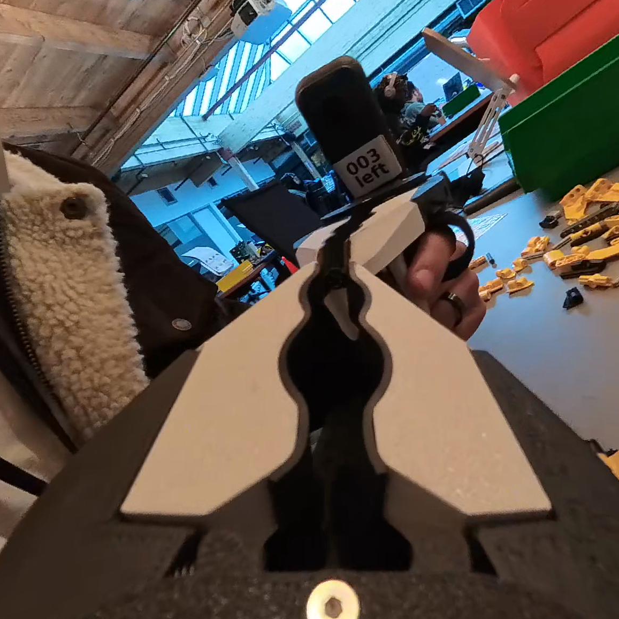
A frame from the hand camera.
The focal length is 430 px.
which nearer pixel [71, 81] vs pixel [133, 238] ... pixel [133, 238]
further back: pixel [466, 475] or pixel [237, 360] ... pixel [237, 360]
foreground pick, pixel [175, 473] vs pixel [514, 148] ... pixel [175, 473]
